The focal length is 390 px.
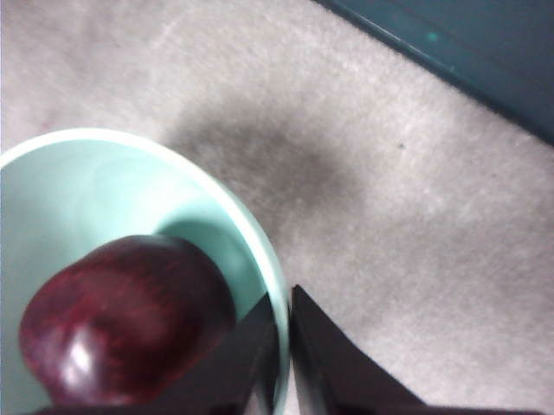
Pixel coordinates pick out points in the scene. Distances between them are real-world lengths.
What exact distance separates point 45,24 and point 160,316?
158mm

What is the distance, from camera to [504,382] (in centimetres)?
14.4

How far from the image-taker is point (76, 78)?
0.594 ft

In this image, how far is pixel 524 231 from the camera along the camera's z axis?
0.462 ft

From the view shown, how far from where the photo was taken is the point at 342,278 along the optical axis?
6.14 inches

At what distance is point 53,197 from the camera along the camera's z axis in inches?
5.48

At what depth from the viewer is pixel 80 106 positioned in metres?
0.181

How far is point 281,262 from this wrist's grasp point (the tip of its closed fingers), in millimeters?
39

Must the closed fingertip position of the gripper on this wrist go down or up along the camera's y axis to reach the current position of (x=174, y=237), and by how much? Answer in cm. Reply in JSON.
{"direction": "up", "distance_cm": 1.9}

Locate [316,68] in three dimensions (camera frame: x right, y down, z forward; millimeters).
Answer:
(13, -55, 156)

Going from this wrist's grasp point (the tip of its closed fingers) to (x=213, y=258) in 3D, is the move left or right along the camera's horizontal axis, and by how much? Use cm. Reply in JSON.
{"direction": "left", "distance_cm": 2.8}

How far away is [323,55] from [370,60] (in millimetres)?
19

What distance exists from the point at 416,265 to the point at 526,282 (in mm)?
38

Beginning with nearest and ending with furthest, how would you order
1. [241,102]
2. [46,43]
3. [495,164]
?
[495,164], [241,102], [46,43]

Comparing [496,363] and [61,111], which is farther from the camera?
[61,111]

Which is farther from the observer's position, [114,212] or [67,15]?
[67,15]

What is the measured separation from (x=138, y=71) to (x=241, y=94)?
0.050 metres

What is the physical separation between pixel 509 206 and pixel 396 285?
0.164 ft

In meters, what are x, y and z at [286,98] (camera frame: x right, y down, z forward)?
(0.001, -0.044, 0.159)

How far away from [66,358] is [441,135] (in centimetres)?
14.1

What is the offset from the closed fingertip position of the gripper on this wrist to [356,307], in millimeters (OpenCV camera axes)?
(28, 11, 32)

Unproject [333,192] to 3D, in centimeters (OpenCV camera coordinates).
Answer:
(2.0, -0.6, 15.6)

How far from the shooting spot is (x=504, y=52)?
0.449 feet

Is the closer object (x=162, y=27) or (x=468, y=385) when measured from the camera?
(x=468, y=385)

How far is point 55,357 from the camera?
0.342 ft

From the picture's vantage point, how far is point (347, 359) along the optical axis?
80mm

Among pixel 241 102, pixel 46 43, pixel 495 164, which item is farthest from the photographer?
pixel 46 43
